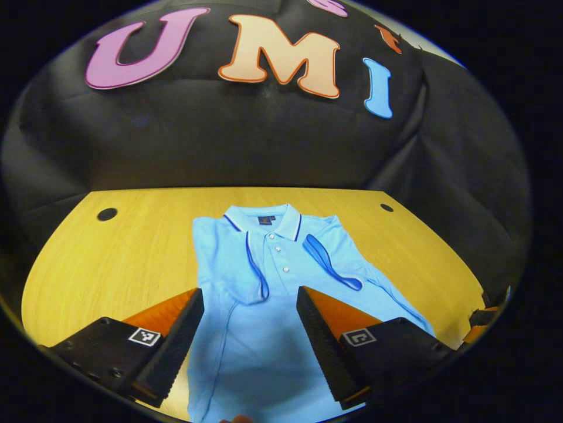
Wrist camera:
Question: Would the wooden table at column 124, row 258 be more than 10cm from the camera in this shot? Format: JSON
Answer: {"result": true}

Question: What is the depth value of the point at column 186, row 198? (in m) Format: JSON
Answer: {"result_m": 0.425}

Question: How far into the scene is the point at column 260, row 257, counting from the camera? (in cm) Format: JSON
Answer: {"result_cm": 30.4}

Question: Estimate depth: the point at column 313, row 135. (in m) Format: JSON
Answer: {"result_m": 0.487}

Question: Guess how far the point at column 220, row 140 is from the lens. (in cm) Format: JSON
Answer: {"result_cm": 41.5}

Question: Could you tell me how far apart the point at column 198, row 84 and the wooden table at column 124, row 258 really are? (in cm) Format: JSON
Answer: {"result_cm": 43.3}

